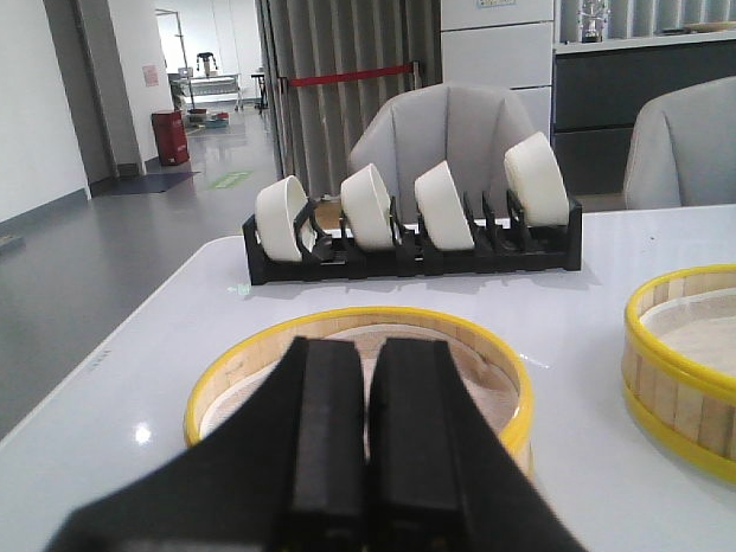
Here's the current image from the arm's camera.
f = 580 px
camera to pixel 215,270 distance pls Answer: about 80.4 centimetres
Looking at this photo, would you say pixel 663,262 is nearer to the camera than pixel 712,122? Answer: yes
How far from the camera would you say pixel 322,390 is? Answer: about 9.7 centimetres
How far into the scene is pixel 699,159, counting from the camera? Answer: about 103.7 centimetres
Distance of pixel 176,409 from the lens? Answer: about 49.3 centimetres
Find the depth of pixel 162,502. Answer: about 6.7 centimetres
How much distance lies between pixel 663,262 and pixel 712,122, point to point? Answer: about 50.6 centimetres
